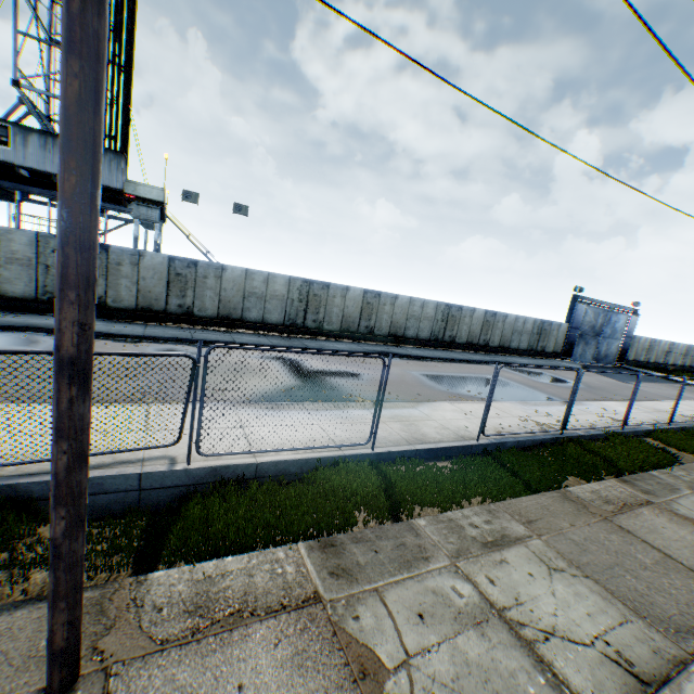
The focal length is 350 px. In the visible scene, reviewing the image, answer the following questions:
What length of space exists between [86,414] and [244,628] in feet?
8.85

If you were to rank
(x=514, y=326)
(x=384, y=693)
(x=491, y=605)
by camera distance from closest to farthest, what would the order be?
1. (x=384, y=693)
2. (x=491, y=605)
3. (x=514, y=326)

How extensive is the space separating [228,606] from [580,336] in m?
38.4

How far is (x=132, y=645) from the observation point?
10.3 ft

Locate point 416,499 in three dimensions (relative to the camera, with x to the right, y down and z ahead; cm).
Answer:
(126, 275, 626)

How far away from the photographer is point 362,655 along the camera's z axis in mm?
3416

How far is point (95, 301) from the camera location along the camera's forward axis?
7.61ft

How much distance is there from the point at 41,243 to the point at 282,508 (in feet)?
54.2

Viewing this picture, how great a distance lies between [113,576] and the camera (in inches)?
156

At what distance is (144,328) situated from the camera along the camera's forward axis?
15836 mm

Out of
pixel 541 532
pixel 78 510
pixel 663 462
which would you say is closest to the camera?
pixel 78 510

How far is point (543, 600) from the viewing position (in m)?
4.47

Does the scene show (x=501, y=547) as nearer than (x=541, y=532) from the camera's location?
Yes

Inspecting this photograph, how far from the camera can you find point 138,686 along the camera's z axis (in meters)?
2.87

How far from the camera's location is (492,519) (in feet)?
19.6

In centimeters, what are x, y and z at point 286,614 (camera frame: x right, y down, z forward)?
(-64, 285, 370)

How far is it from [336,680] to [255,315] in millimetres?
17566

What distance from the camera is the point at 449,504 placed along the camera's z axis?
20.6 feet

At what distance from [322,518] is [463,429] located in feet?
19.6

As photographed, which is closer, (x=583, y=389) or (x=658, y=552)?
(x=658, y=552)

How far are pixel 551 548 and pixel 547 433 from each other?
634 centimetres

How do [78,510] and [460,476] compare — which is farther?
[460,476]

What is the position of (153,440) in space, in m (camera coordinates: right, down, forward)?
(-3.68, 1.78, 6.60)
